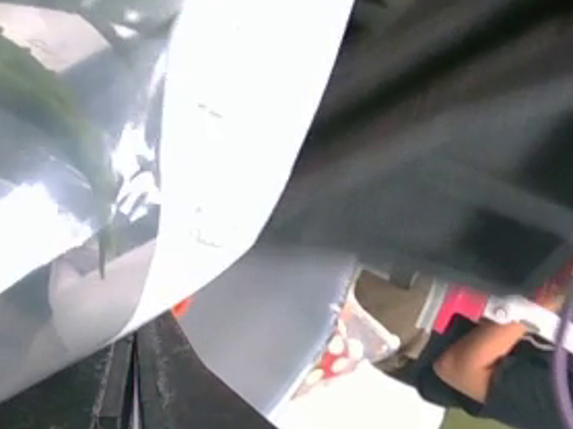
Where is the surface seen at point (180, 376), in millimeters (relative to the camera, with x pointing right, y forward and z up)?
(-13, 99, -20)

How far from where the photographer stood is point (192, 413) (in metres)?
0.088

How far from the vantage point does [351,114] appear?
0.545 feet

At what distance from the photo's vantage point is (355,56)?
0.167 metres

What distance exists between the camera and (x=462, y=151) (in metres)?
0.166

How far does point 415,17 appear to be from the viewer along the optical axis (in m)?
0.171

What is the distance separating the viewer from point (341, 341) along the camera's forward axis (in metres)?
1.176

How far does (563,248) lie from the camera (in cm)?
18.8

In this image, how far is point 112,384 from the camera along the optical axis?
3.84 inches

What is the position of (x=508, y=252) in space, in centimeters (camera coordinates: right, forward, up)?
(4.8, 18.9, -0.8)

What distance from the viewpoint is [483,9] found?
17.2 cm

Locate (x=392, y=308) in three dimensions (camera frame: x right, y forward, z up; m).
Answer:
(0.173, 1.413, -0.158)
